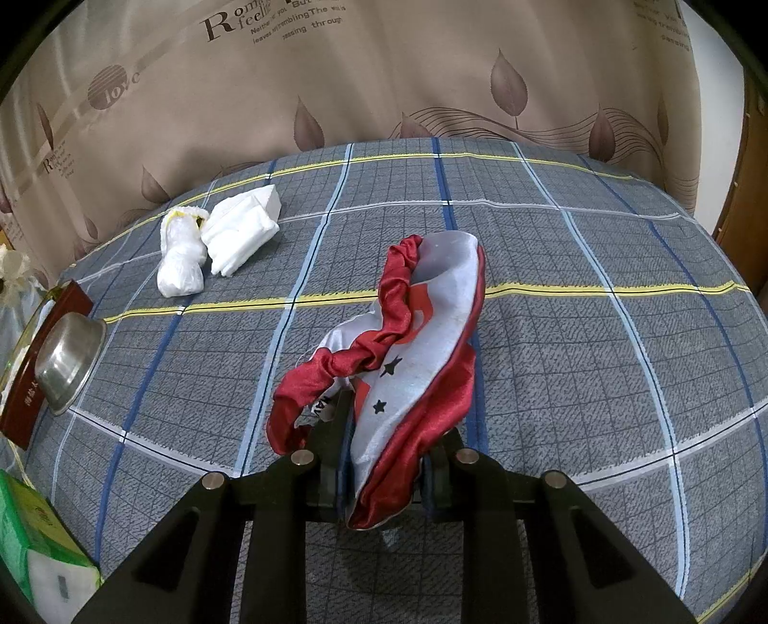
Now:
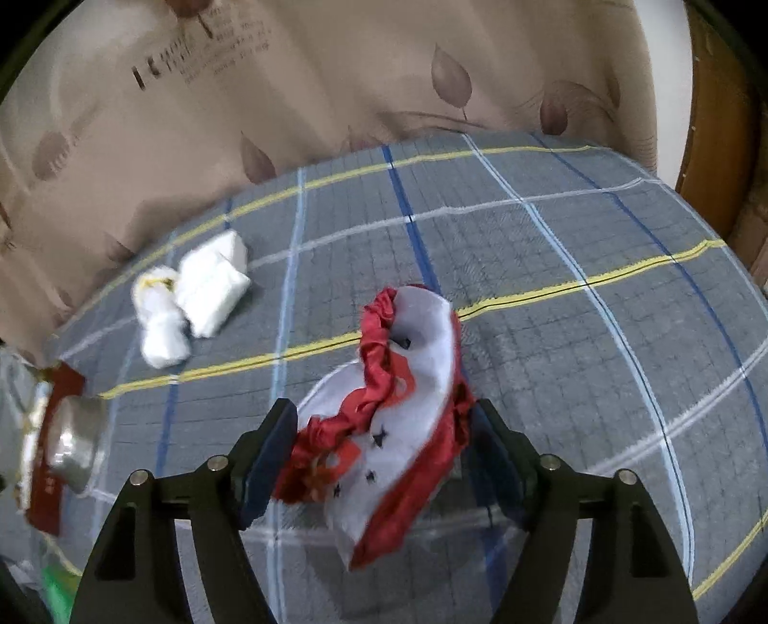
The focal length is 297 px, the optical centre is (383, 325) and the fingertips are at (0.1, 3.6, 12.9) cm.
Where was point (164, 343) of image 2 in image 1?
[179, 273]
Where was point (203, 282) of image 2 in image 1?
[232, 222]
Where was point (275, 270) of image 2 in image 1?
[305, 227]
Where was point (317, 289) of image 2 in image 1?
[343, 248]
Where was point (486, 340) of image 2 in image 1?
[506, 319]
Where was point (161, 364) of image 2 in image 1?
[170, 293]
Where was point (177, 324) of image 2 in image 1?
[197, 258]
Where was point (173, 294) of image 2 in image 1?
[199, 230]
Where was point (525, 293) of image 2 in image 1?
[551, 286]
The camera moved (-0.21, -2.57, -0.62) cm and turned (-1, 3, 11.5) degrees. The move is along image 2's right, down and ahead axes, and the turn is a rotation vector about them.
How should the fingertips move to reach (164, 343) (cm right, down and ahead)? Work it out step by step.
Match in image 1: (179, 273)
Lens distortion: too large to triangulate
Depth by eye: about 19.1 cm
Right of the camera: about -17.6 cm
Down from the camera: about 1.4 cm
From the fingertips = (right, down, depth) - fingertips = (-17.6, 1.4, 19.1) - (0.1, 3.6, 12.9) = (-17.7, -2.2, 6.2) cm
Between the fingers? no
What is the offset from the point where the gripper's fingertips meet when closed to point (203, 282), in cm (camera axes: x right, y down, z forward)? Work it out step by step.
Match in image 1: (232, 222)
Lens distortion: too large to triangulate
Depth by eye: about 21.7 cm
Right of the camera: about -15.3 cm
Down from the camera: about -3.7 cm
From the fingertips = (right, down, depth) - fingertips = (-15.3, -3.7, 21.7) - (0.1, 3.6, 12.9) = (-15.4, -7.3, 8.8) cm
Between the fingers? no
